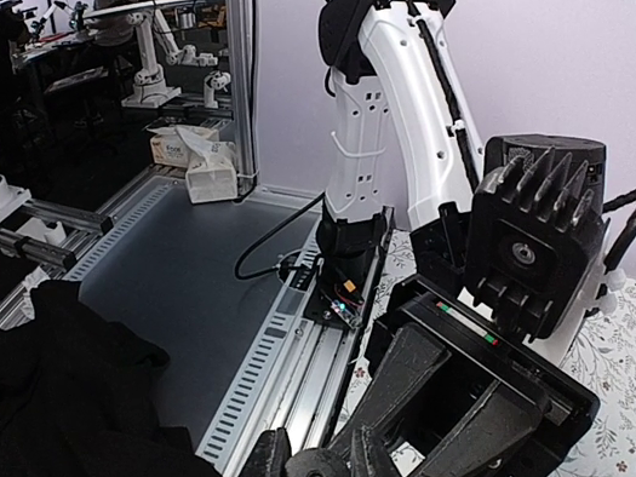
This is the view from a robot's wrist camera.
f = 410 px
**Find the distance between the spot at pixel <439, 458> and the camera.**
around 112mm

**What distance separates the spot at pixel <508, 188> from the camera?**
around 93mm

**Report the depth value at the spot at pixel <551, 280>.**
around 95mm

**What's the camera's distance to the spot at pixel <86, 460>?**
around 328mm

**Tell me how far into the scene the spot at pixel <388, 93> sits, measured from the camera.**
around 302mm

**Need the closer of the spot at pixel <550, 153> and the spot at pixel <228, 222> to the camera.**
the spot at pixel <550, 153>

